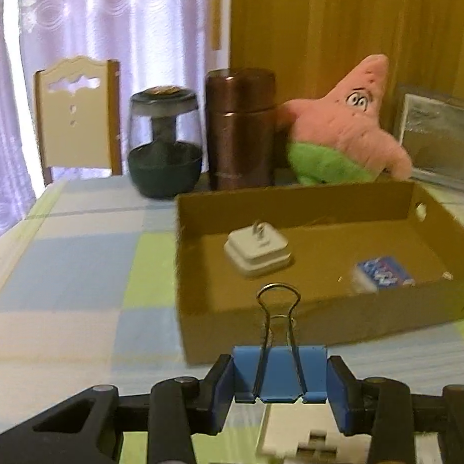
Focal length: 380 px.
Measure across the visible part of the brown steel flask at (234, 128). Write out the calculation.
Physical size: about 10.2 cm
Edges: (206, 129), (275, 128)
Size in the image = sqrt((275 - 206)^2 + (129 - 128)^2) = 69 px
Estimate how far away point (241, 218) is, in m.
0.48
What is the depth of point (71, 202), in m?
0.54
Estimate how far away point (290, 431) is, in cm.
26.1
